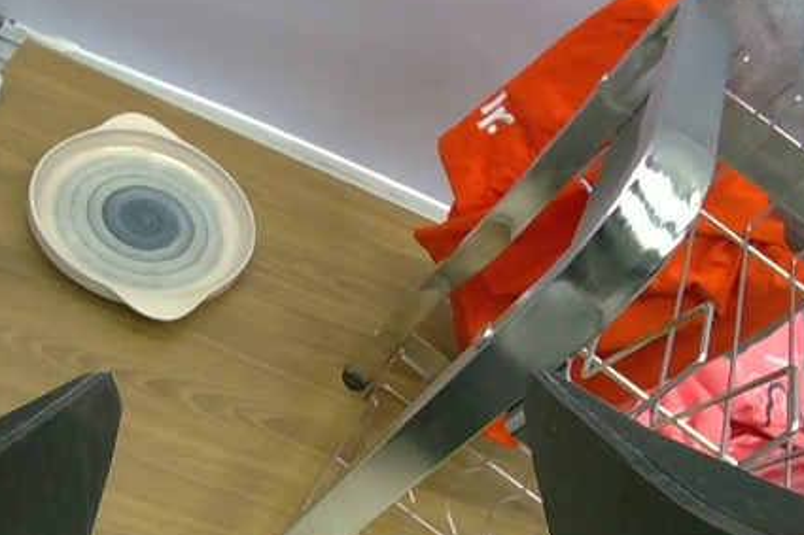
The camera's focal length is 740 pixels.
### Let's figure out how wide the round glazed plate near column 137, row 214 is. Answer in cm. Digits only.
18.4

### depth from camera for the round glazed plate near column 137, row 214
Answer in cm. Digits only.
62.6

